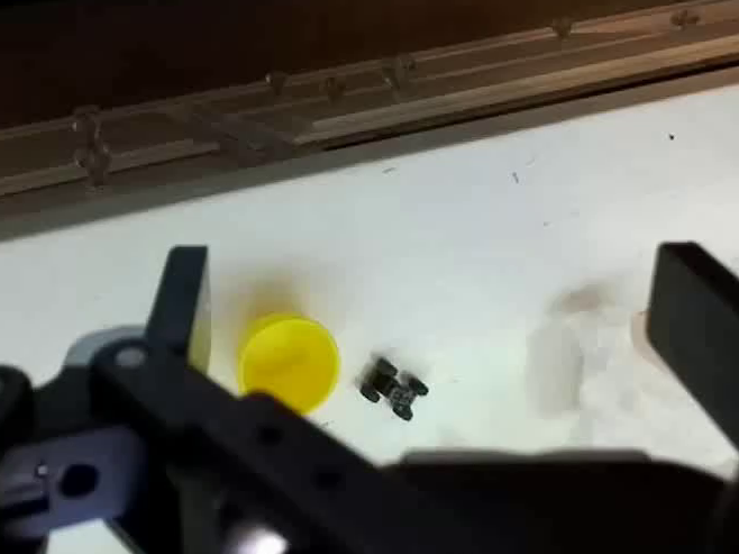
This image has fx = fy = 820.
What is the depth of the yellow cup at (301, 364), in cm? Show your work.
Physical size ≈ 5.6 cm
Edges: (242, 344), (336, 377)
Size in pixels = sqrt((336 - 242)^2 + (377 - 344)^2) = 100 px
Distance from the camera = focal length * physical size / size in pixels = 820 * 5.6 / 100 = 45.9 cm
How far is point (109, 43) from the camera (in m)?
1.250
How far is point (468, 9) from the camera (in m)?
1.395
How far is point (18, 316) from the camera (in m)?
0.448
